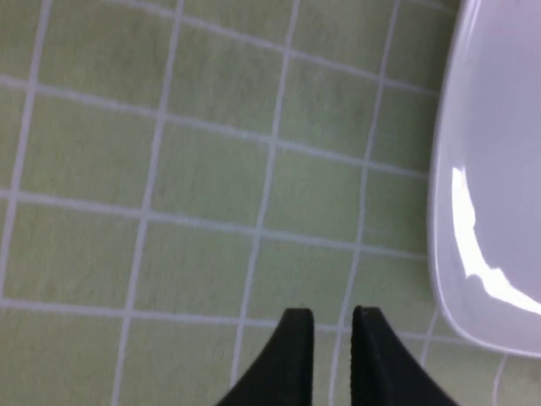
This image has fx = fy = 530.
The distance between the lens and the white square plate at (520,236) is 0.26 metres.
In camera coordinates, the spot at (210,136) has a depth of 0.23 metres.
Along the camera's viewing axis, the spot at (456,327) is 0.24 metres out.
